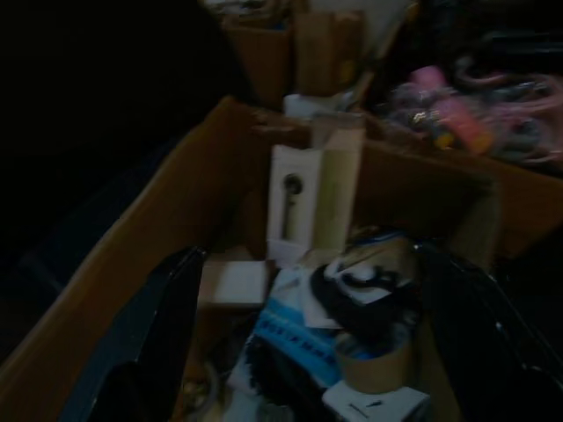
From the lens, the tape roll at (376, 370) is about 325 mm away.
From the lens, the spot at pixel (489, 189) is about 345 mm away.
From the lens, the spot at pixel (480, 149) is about 637 mm away.
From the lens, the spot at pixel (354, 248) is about 437 mm away.
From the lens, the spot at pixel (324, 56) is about 925 mm away.
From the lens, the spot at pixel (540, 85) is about 670 mm away.
